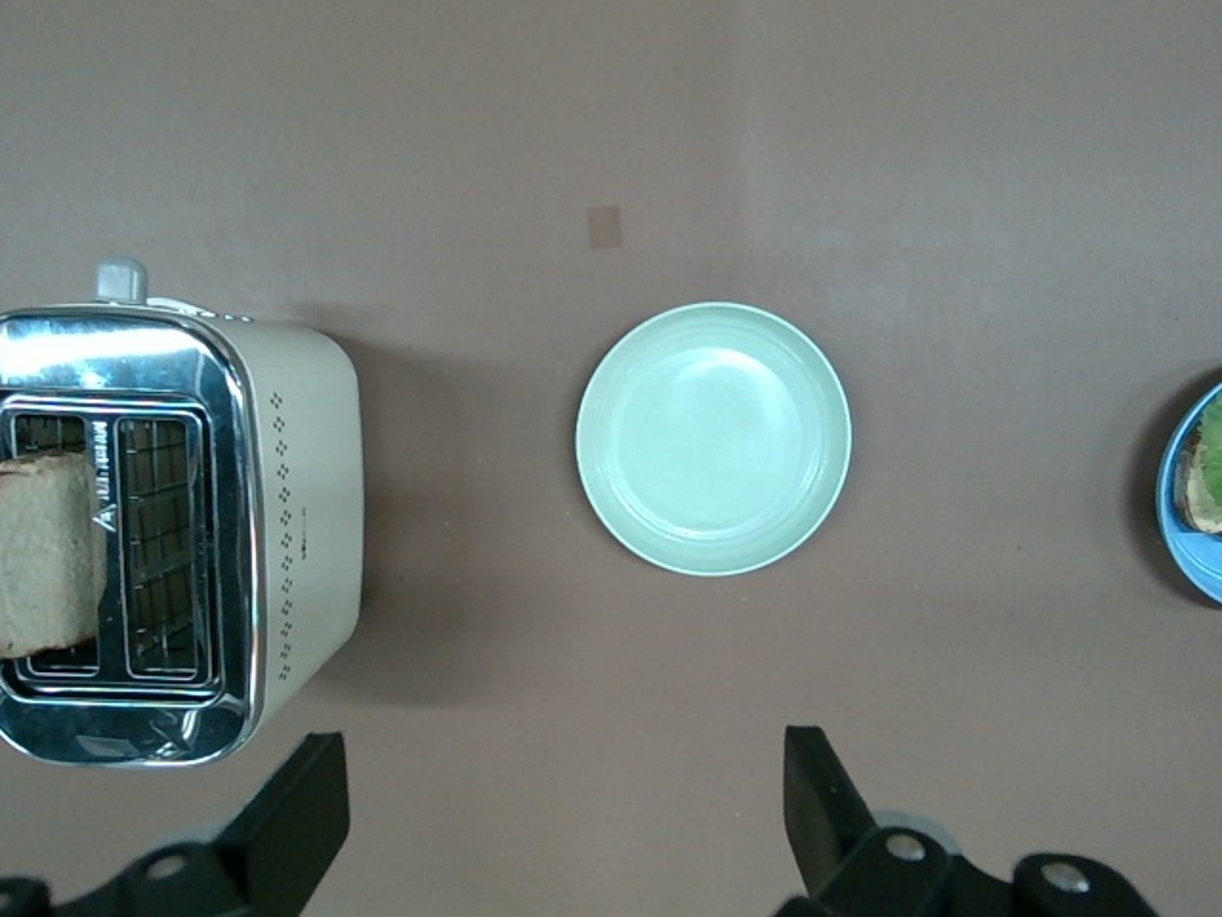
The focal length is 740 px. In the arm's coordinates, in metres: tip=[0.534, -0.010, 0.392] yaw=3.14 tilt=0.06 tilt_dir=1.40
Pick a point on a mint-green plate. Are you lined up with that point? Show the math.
Mint-green plate: at (715, 430)
Going straight down, the gripper lands at: (608, 474)
Error right in the picture ≈ 0.080 m
Error up in the picture ≈ 0.030 m
Picture right, in the arm's axes = (cos(yaw), sin(yaw)) = (cos(3.14), sin(3.14)) = (-1.000, 0.002)
Picture up, in the arm's axes = (-sin(yaw), cos(yaw)) = (-0.002, -1.000)
Move = error right × picture right + error up × picture up = 0.080 × (-1.000, 0.002) + 0.030 × (-0.002, -1.000) = (-0.080, -0.030) m
Goal = tip + move = (0.534, -0.010) + (-0.080, -0.030) = (0.454, -0.040) m
Distance to move = √((-0.080)² + (-0.030)²) = 0.085 m
Lined up (within 0.02 m)? 0.085 ≥ 0.02, so no
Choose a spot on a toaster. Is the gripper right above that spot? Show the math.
Toaster: at (214, 421)
Going straight down, the gripper lands at: (608, 474)
Error right in the picture ≈ -0.195 m
Error up in the picture ≈ 0.058 m
Picture right, in the arm's axes = (cos(yaw), sin(yaw)) = (cos(3.14), sin(3.14)) = (-1.000, 0.002)
Picture up, in the arm's axes = (-sin(yaw), cos(yaw)) = (-0.002, -1.000)
Move = error right × picture right + error up × picture up = -0.195 × (-1.000, 0.002) + 0.058 × (-0.002, -1.000) = (0.195, -0.058) m
Goal = tip + move = (0.534, -0.010) + (0.195, -0.058) = (0.729, -0.068) m
Distance to move = √(0.195² + (-0.058)²) = 0.203 m
Lined up (within 0.02 m)? 0.203 ≥ 0.02, so no
